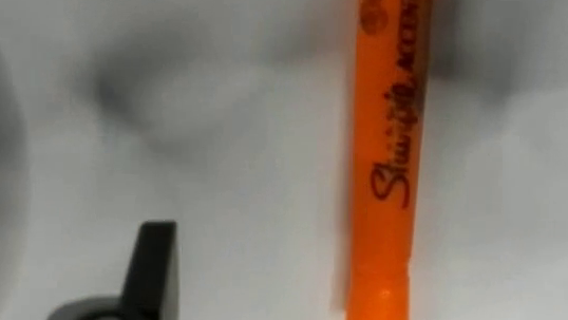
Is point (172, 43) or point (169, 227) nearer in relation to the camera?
point (169, 227)

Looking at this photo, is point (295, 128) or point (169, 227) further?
point (295, 128)

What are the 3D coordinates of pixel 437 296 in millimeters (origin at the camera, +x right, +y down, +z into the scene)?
(44, 40, 228)

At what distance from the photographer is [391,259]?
20.6 centimetres

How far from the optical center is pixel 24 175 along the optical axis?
209mm

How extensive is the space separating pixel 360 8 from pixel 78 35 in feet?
0.231

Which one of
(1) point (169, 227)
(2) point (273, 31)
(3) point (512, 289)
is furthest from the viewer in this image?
(3) point (512, 289)

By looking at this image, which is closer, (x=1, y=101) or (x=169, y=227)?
(x=169, y=227)

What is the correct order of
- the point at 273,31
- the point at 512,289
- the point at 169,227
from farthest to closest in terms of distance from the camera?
1. the point at 512,289
2. the point at 273,31
3. the point at 169,227

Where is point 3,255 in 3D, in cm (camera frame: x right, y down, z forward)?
(-8.1, 2.7, 21.8)

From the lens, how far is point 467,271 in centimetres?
22.5

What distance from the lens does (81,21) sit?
192 mm

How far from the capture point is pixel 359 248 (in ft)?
0.687

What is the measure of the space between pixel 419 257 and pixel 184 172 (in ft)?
0.234

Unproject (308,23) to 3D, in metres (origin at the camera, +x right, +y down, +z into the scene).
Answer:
(0.006, -0.034, 0.194)

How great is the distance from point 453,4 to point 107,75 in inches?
3.50

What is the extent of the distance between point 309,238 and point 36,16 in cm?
9.5

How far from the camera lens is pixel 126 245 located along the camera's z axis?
0.717 ft

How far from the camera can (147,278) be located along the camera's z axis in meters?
0.131

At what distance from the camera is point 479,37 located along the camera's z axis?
0.648ft

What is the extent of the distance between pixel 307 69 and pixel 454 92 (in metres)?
0.038

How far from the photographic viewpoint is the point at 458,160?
0.211 meters

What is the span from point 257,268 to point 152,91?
2.37 inches
